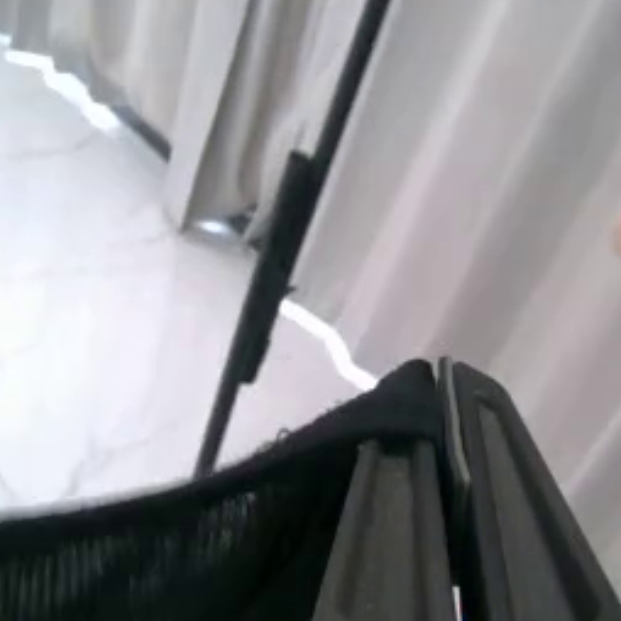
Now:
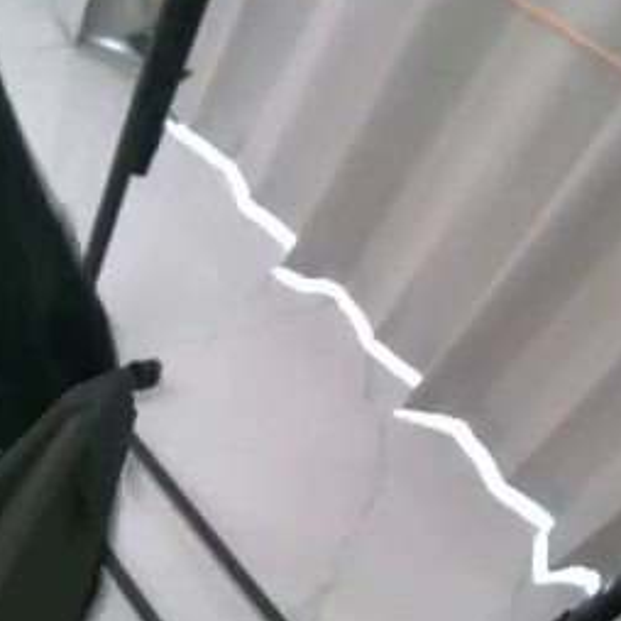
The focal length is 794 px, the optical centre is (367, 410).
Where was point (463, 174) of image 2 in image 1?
[563, 330]
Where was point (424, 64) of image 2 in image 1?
[514, 228]
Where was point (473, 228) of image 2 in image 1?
[577, 383]
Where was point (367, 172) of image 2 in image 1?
[465, 332]
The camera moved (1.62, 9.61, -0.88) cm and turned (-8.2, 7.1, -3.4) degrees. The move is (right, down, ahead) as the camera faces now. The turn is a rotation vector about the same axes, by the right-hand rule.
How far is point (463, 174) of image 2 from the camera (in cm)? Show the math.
Match in image 1: (563, 330)
Lens distortion: small
Corrected for the turn = (563, 330) rotated by (8.2, -7.1, 3.4) degrees = (472, 225)
Shift in y = 225 − 174 = 51 px
Pixels from centre = 225 − 410 = -185 px
Depth = (focal length × move down − pixels from centre × move ahead) ÷ shift = (794 × 9.61 − (-185) × (-0.88)) ÷ 51 = (7630.34 − 162.8) ÷ 51 = 7467.54 ÷ 51 = 146.4 cm
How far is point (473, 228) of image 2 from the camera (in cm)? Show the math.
Match in image 1: (577, 383)
Lens distortion: small
Corrected for the turn = (577, 383) rotated by (8.2, -7.1, 3.4) degrees = (481, 279)
Shift in y = 279 − 228 = 51 px
Pixels from centre = 279 − 410 = -131 px
Depth = (focal length × move down − pixels from centre × move ahead) ÷ shift = (794 × 9.61 − (-131) × (-0.88)) ÷ 51 = (7630.34 − 115.28) ÷ 51 = 7515.06 ÷ 51 = 147.4 cm
